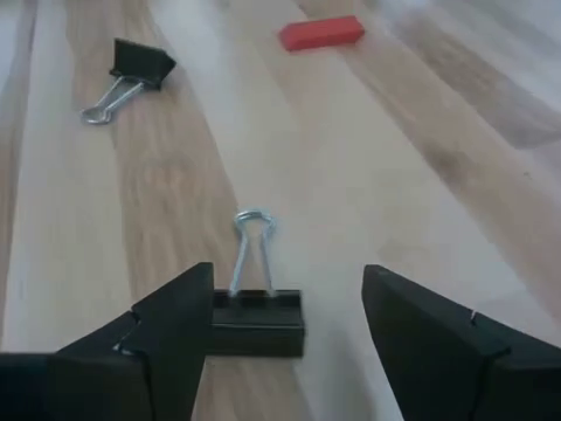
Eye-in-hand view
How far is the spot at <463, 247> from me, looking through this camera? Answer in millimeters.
149 mm.
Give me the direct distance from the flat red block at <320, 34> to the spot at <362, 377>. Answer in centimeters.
Just about 19.6 cm.
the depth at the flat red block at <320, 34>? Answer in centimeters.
The depth is 23.3 cm.
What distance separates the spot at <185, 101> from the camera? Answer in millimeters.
I'd say 200 mm.
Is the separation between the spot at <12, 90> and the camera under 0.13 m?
no
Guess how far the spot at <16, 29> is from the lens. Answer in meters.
Depth: 0.245 m.
